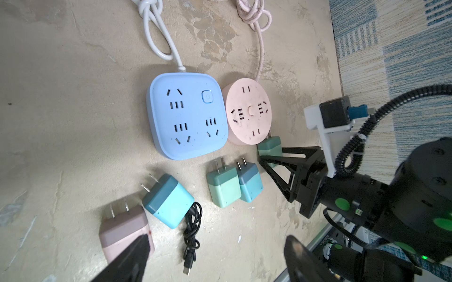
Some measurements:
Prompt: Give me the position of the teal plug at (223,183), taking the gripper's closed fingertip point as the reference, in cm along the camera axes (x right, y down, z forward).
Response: 1.0, 1.0, 12.3

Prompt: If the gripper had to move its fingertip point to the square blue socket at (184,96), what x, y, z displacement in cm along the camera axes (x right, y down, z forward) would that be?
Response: -3.9, -9.6, 9.7

